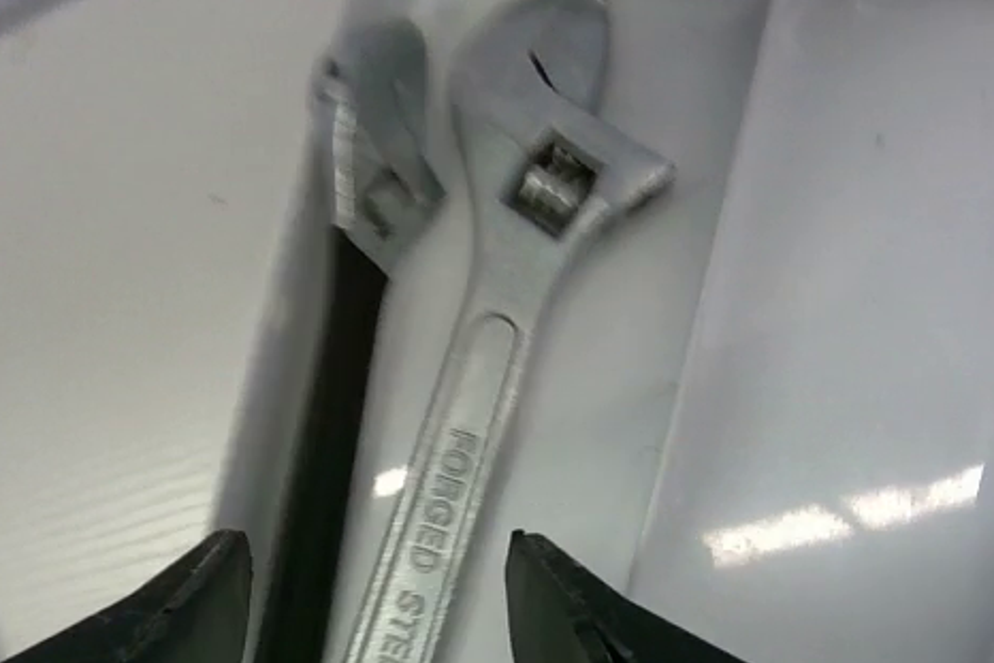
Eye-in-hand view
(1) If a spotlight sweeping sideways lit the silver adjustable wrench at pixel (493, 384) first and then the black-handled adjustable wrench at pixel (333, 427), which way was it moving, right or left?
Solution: Left.
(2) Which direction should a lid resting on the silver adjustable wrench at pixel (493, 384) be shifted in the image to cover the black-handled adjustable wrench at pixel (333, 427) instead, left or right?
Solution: Left.
